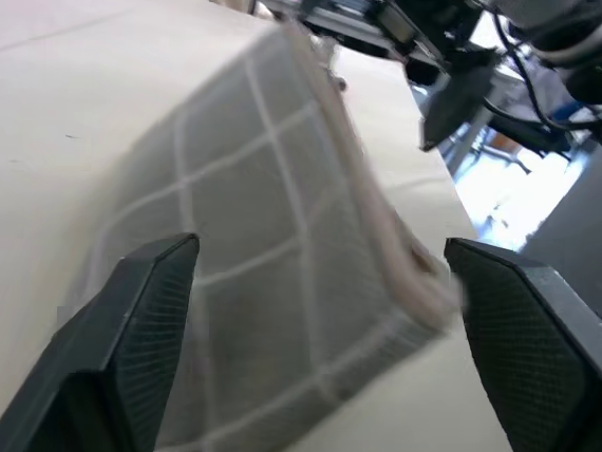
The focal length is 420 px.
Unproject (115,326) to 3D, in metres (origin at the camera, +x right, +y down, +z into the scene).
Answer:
(-0.028, 0.015, 0.061)

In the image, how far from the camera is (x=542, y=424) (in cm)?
6.6

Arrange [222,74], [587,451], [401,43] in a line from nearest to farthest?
1. [587,451]
2. [222,74]
3. [401,43]

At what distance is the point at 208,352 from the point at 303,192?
0.171 feet

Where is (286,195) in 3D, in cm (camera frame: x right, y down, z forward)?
(-0.5, -0.9, 12.7)

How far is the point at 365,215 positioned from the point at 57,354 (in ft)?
0.225

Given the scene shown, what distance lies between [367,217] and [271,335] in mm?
38

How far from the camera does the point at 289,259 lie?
0.115 metres

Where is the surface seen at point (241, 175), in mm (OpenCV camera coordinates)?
(-21, -17, 144)

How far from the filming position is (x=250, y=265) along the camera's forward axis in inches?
4.84

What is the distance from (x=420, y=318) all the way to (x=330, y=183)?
46 mm

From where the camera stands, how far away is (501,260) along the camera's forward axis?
0.080 metres

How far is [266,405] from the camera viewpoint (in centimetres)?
9.8

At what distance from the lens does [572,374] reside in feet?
0.196

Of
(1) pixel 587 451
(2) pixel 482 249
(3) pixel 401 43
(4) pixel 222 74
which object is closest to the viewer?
(1) pixel 587 451

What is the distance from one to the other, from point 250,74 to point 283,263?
90mm

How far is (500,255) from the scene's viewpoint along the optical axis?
8.2 cm

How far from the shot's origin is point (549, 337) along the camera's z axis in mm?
64

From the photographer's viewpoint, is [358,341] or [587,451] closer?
[587,451]

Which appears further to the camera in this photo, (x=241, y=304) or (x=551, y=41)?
(x=551, y=41)

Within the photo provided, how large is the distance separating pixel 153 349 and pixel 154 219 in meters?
0.097

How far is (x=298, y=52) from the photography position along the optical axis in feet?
0.498

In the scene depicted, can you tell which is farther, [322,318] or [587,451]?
[322,318]
